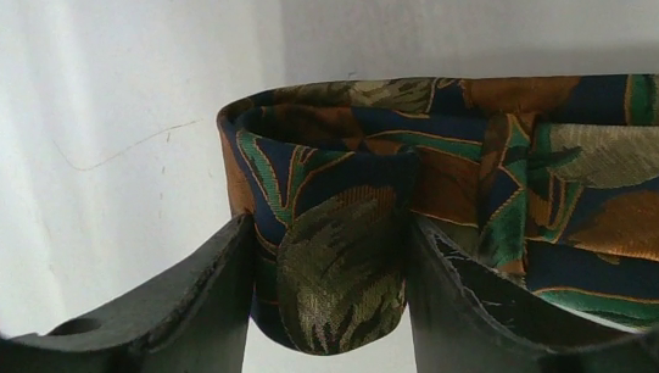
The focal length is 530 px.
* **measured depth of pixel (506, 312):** 7.9 centimetres
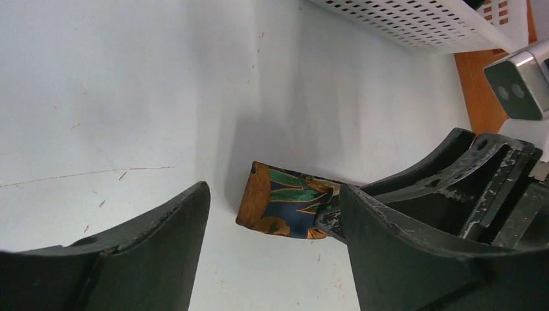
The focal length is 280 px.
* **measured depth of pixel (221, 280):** 20.0 centimetres
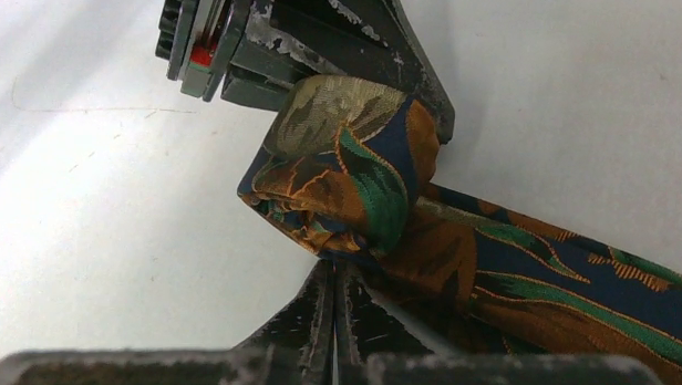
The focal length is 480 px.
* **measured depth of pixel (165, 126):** 23.7 centimetres
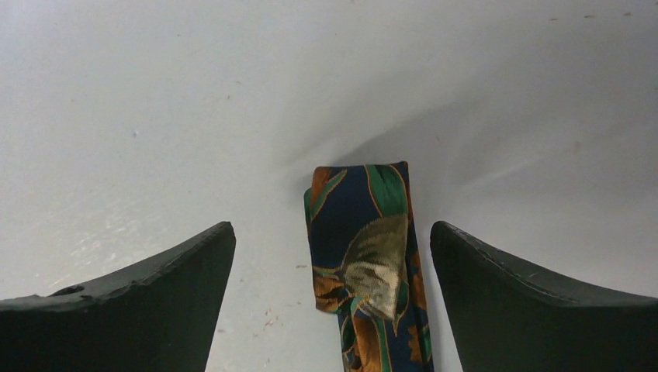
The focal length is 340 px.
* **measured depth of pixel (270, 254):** 17.9 centimetres
